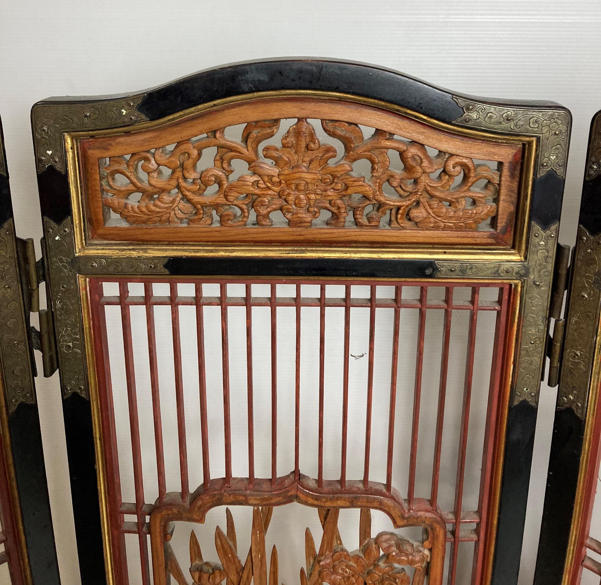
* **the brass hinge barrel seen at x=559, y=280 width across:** 1.0 cm
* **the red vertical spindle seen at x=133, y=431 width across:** 0.6 cm
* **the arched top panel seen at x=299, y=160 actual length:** 38.9 cm
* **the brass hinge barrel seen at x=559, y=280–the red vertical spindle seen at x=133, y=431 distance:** 36.2 cm
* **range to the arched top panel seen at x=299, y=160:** 70.7 cm
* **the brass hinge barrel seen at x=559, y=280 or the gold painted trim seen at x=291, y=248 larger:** the gold painted trim
